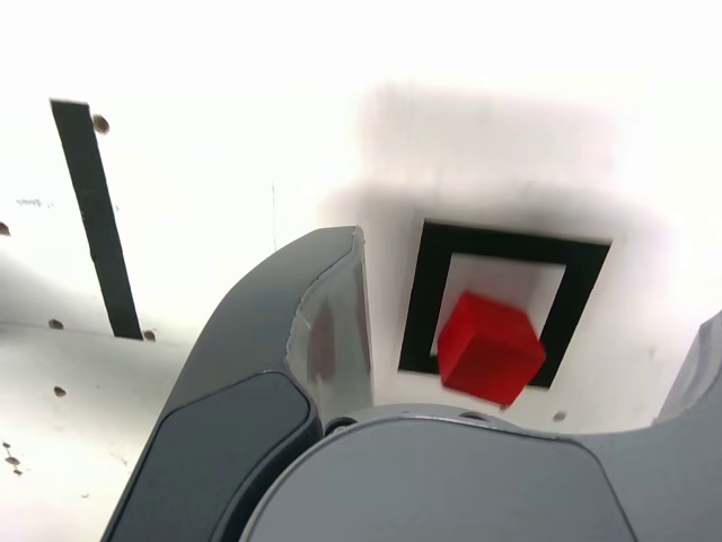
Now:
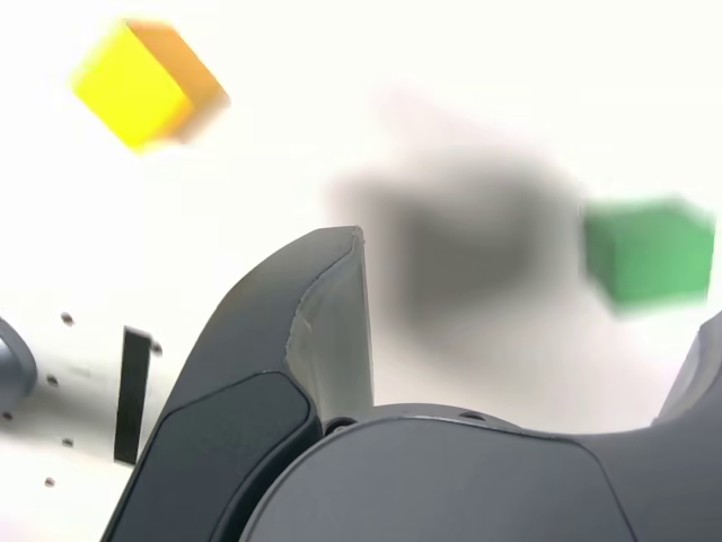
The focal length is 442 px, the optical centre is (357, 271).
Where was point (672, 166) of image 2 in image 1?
out of view
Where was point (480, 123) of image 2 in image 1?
out of view
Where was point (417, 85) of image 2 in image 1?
out of view
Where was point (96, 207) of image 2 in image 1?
out of view
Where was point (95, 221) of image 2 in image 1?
out of view
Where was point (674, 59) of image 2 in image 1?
out of view
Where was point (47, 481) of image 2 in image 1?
[56, 390]
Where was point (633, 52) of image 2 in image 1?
out of view
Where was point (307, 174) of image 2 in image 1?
out of view
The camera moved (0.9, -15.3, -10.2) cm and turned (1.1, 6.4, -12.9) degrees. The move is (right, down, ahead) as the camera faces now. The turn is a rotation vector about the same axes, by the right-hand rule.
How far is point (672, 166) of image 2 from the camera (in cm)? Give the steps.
Match in image 1: out of view, so can't triangulate
Depth ≈ 21.5 cm
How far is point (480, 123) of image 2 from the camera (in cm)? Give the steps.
Match in image 1: out of view, so can't triangulate
Depth ≈ 21.6 cm
